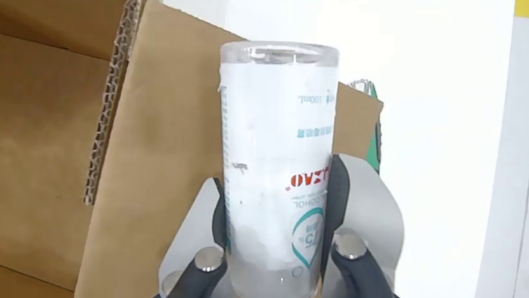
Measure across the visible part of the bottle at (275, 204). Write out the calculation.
Actual span ≈ 3.6 cm
Edge pixels: (225, 201), (325, 207)
Span in the image = √((325 − 225)² + (207 − 201)²) = 100 px
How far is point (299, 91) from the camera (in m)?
0.093
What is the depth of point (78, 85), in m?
0.271
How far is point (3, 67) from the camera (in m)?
0.270
